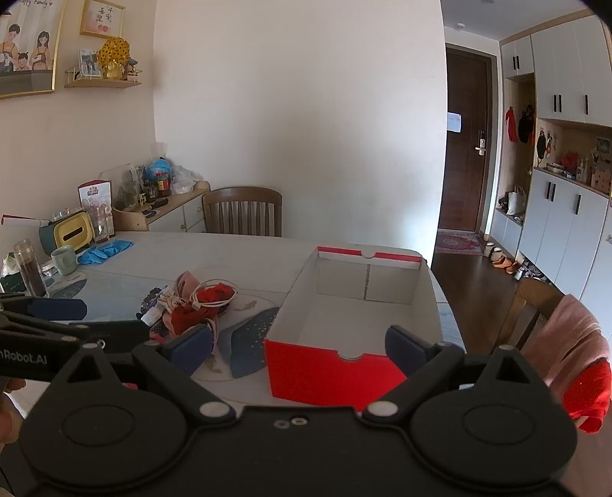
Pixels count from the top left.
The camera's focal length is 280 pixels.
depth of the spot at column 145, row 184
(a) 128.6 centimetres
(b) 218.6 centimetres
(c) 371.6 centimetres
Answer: (a) 128.6 centimetres
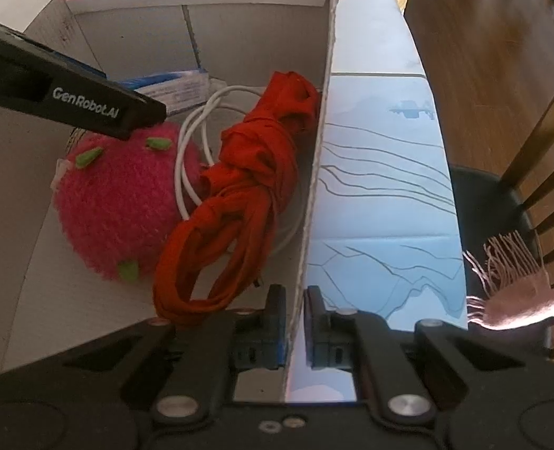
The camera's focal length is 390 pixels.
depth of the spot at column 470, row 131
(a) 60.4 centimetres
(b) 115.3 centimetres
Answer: (b) 115.3 centimetres
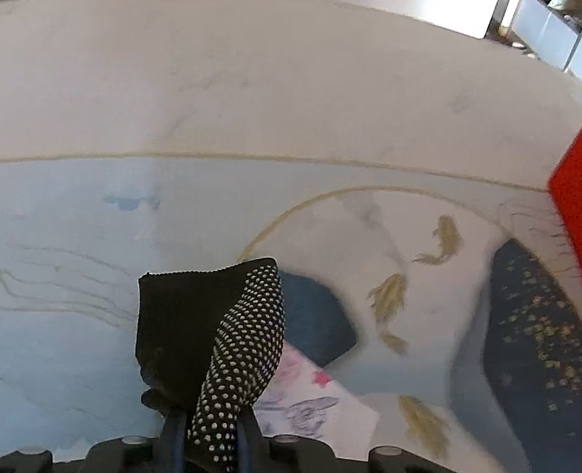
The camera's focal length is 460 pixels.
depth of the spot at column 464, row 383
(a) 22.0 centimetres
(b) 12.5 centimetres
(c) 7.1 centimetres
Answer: (a) 22.0 centimetres
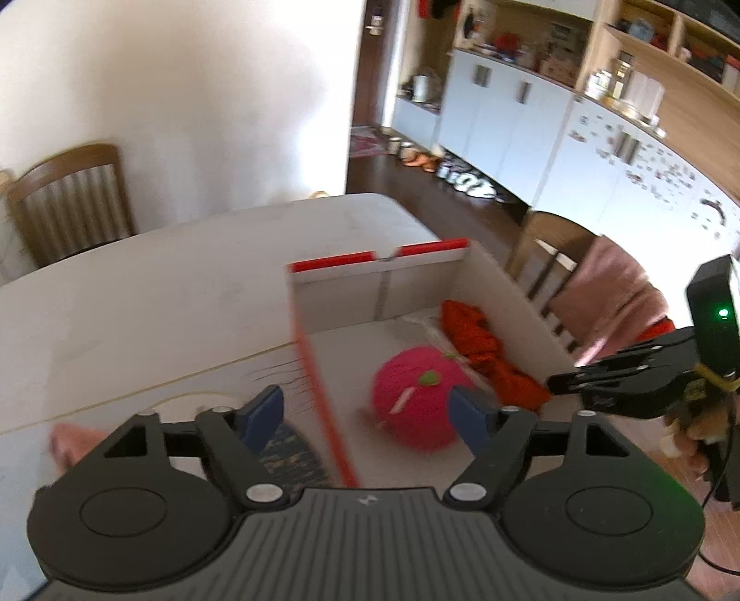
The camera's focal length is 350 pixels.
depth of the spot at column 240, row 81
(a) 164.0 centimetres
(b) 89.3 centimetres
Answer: (b) 89.3 centimetres
